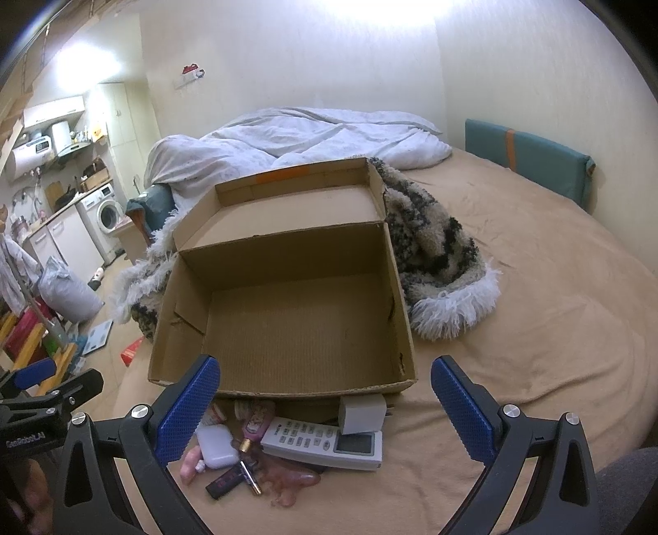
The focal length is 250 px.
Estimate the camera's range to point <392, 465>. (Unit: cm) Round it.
21 cm
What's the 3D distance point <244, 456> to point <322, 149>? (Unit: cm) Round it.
107 cm
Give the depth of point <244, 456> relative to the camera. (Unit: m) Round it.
0.22 m
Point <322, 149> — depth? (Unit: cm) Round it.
96 cm
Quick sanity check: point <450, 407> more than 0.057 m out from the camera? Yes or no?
yes
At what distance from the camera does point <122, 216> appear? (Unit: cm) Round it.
220 cm
